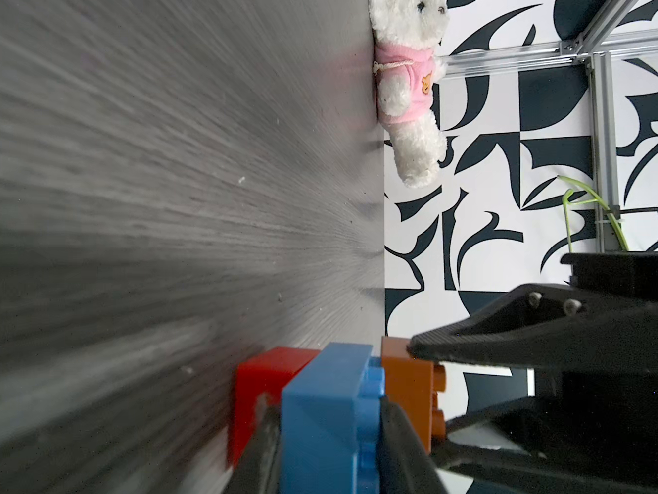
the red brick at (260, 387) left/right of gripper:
left
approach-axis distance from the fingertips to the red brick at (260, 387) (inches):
0.4
